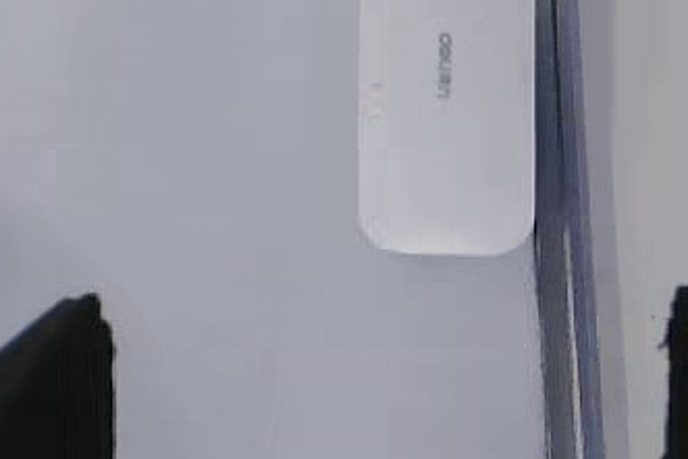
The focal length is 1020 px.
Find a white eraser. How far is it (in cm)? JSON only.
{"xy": [445, 125], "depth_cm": 35.1}
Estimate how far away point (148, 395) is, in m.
0.391
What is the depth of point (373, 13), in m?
0.356
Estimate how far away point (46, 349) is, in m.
0.101
